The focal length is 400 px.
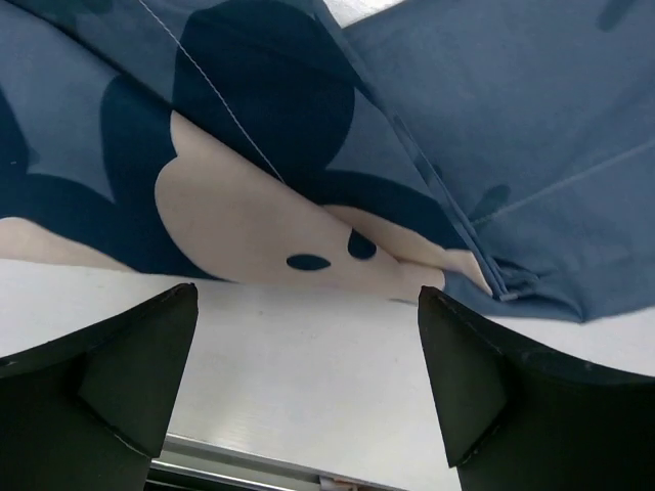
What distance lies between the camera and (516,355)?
81 millimetres

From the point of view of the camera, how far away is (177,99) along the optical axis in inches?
6.01

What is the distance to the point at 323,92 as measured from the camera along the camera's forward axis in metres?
0.146

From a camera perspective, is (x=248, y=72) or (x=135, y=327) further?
(x=248, y=72)

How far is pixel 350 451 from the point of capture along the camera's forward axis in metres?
0.304

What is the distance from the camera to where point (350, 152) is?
0.154m

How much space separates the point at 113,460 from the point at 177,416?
0.216 m

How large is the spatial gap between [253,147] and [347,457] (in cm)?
25.5

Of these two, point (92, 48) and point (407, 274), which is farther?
point (407, 274)

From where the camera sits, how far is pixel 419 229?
0.168 m

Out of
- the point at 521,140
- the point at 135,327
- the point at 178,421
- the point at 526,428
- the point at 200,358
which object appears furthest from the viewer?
the point at 178,421

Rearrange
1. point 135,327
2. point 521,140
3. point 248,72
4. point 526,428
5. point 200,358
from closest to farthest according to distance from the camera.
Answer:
1. point 526,428
2. point 135,327
3. point 248,72
4. point 521,140
5. point 200,358

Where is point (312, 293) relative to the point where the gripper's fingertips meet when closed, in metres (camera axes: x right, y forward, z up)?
(0.001, 0.077, -0.008)

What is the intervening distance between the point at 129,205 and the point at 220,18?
83mm

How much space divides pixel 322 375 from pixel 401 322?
66mm

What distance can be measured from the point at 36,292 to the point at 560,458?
10.49 inches

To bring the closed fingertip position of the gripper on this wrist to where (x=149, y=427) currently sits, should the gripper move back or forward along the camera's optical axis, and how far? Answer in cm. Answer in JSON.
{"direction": "back", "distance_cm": 3.8}

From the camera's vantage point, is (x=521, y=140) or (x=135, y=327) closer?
(x=135, y=327)

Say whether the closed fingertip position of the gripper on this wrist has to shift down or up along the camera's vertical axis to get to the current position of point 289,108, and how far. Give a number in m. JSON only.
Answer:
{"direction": "up", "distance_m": 0.069}

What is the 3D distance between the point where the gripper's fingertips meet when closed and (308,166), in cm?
5.0

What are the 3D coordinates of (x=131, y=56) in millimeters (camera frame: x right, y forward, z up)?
(-70, 149, 72)

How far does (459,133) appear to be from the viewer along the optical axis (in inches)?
6.94

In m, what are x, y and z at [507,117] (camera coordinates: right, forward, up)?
(0.081, 0.172, 0.057)

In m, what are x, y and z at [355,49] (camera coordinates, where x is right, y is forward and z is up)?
(0.014, 0.160, 0.080)

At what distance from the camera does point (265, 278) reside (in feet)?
0.632

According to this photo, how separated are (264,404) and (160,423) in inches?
6.69

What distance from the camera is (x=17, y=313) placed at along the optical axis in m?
0.243
